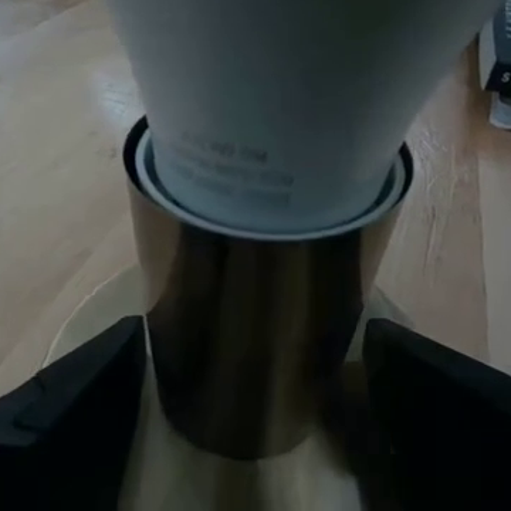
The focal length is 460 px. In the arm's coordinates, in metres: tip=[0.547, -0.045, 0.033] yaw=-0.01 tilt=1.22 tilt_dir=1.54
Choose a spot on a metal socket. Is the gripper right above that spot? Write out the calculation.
Metal socket: pixel (251, 341)
Spot straight below the gripper: (245, 398)
Error right in the image ≈ -0.004 m
Error up in the image ≈ -0.018 m (measured in the arm's xy plane; from this camera angle, the point appears above the landing spot)
Image right, in the arm's axes = (cos(yaw), sin(yaw)) = (cos(-0.01), sin(-0.01)) = (1.000, -0.010)
Image up, in the arm's axes = (-sin(yaw), cos(yaw)) = (0.010, 1.000)
Move = error right × image right + error up × image up = -0.004 × (1.000, -0.010) + (-0.018) × (0.010, 1.000) = (-0.004, -0.018) m
Goal = tip + move = (0.547, -0.045) + (-0.004, -0.018) = (0.543, -0.063) m
Length of the move = √((-0.004)² + (-0.018)²) = 0.018 m
Lined up (within 0.02 m)? 0.018 < 0.02, so yes
